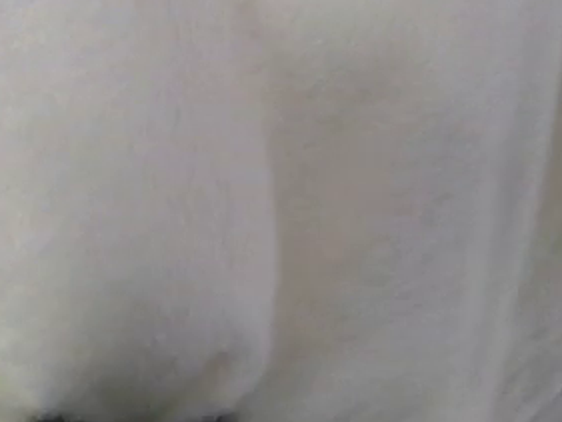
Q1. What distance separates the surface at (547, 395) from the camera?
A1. I'd estimate 15.0 centimeters.

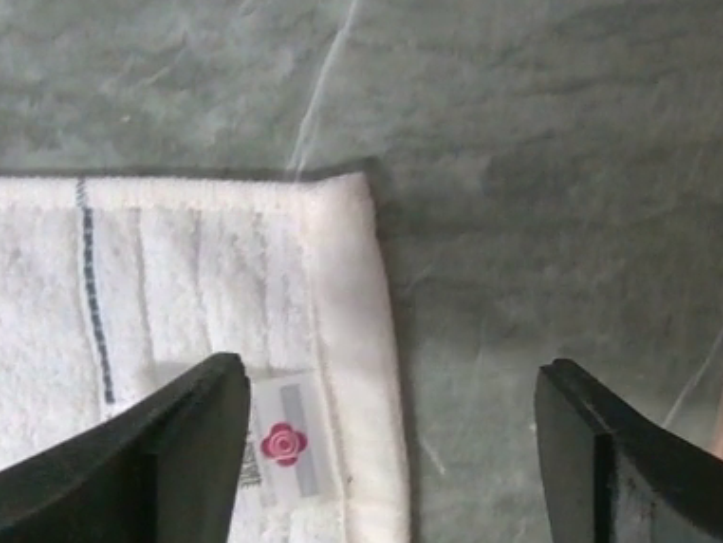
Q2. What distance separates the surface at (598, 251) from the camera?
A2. I'd estimate 16.7 centimeters.

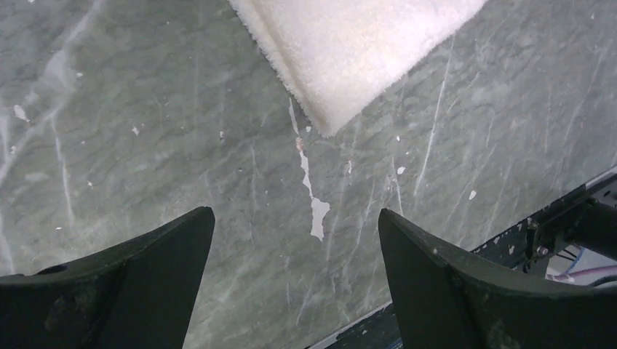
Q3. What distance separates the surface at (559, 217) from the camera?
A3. I'd estimate 39.2 centimeters.

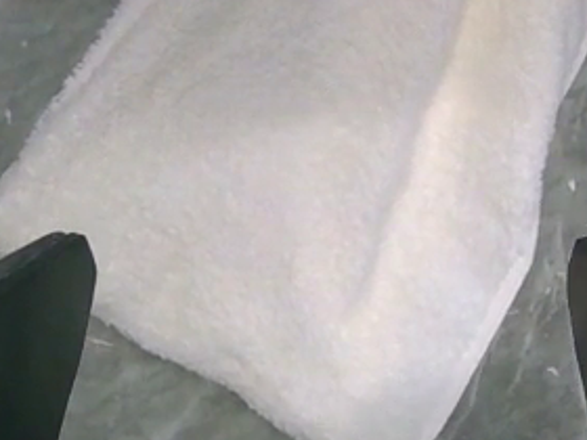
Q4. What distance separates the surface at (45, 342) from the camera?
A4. I'd estimate 13.3 centimeters.

